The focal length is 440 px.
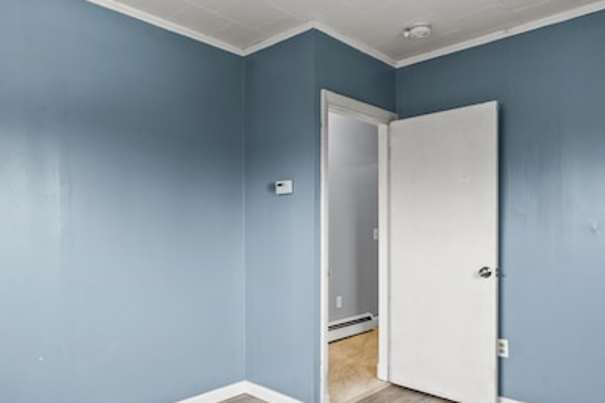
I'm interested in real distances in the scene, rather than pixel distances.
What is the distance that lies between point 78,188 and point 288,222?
137 centimetres

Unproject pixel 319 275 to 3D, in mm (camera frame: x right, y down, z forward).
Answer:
(113, 518, 3015)

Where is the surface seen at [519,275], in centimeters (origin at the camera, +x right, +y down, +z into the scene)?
(149, 52, 310)

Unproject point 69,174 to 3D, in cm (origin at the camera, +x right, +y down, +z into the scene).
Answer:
(-133, -15, 250)

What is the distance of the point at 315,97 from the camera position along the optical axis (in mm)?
3092

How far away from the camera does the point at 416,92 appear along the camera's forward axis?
148 inches

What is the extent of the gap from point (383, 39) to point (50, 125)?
92.5 inches

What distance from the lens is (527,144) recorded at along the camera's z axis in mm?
3142

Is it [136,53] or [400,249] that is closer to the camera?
[136,53]

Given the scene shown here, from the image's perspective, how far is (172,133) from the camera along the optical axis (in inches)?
119

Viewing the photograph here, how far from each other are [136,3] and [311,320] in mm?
2306

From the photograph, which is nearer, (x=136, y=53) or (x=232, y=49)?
(x=136, y=53)

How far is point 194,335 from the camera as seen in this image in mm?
3034

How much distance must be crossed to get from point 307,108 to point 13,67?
5.65ft

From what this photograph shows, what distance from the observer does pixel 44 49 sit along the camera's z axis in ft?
8.10

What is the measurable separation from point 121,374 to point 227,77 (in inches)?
87.2

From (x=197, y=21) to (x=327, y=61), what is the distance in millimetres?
911

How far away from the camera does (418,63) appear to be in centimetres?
377

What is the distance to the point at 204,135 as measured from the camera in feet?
10.5

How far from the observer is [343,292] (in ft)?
17.4
